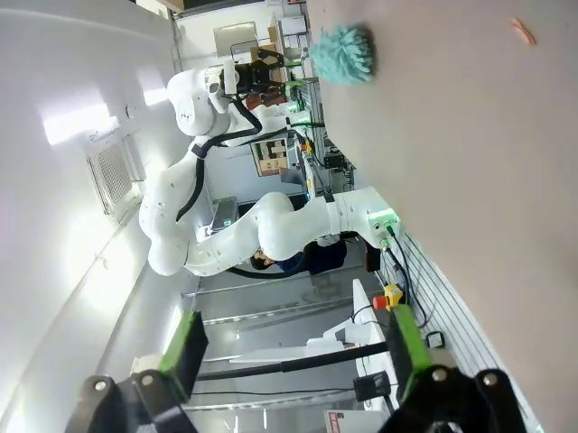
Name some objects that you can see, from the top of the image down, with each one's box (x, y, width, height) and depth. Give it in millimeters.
- orange object: [510, 17, 26, 28], 151 mm
- teal fluffy duster: [310, 25, 64, 60], 484 mm
- white ceiling vent: [87, 131, 57, 91], 2960 mm
- framed notice board: [251, 140, 36, 37], 3221 mm
- orange object: [373, 296, 16, 13], 948 mm

